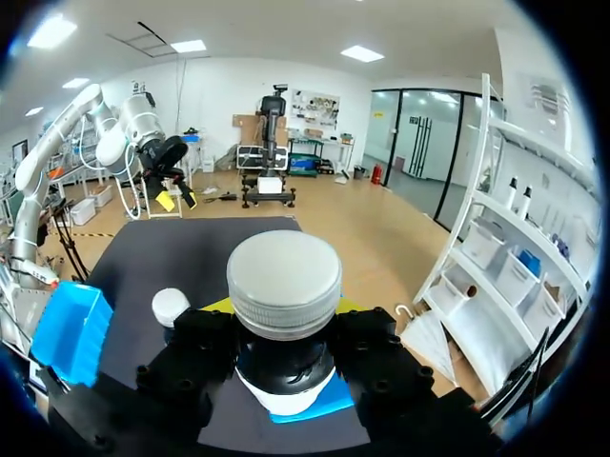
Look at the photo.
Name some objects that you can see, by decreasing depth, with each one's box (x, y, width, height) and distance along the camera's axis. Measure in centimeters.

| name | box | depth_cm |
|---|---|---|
| cardboard box | [304, 129, 19, 9] | 407.4 |
| red fire extinguisher | [371, 164, 12, 21] | 403.9 |
| cardboard box | [234, 115, 54, 32] | 349.9 |
| white plastic basket | [429, 271, 40, 45] | 104.5 |
| white umbrella | [395, 305, 63, 81] | 97.4 |

